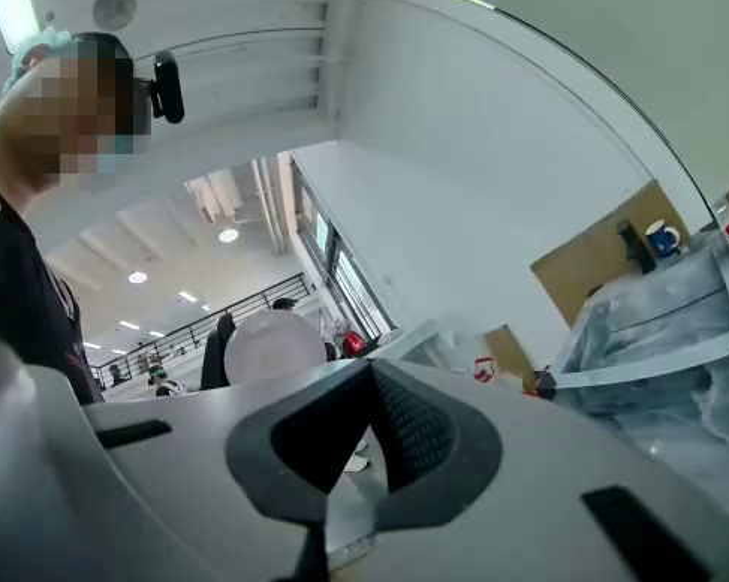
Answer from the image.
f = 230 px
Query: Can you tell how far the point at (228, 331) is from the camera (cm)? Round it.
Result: Around 17 cm.
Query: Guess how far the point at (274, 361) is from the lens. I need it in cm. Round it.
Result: Around 16 cm.
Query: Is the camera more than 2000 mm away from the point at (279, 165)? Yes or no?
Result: Yes.
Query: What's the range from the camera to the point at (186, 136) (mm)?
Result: Around 1230 mm.
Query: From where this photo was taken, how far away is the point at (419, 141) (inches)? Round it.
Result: Around 41 in.
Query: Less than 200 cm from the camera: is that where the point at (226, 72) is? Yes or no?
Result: Yes.
